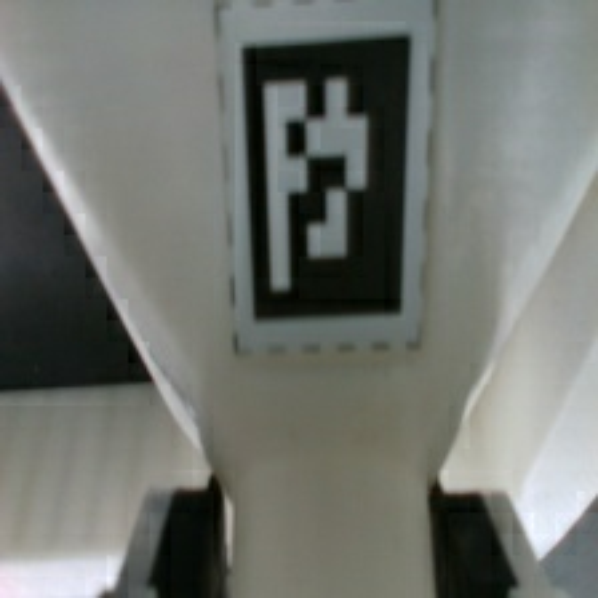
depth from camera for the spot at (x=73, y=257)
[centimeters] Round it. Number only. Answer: 11
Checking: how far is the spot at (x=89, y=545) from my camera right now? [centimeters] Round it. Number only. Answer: 12
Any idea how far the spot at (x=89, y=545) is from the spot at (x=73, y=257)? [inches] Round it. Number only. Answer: 2
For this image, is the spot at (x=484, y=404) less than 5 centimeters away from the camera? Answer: No.
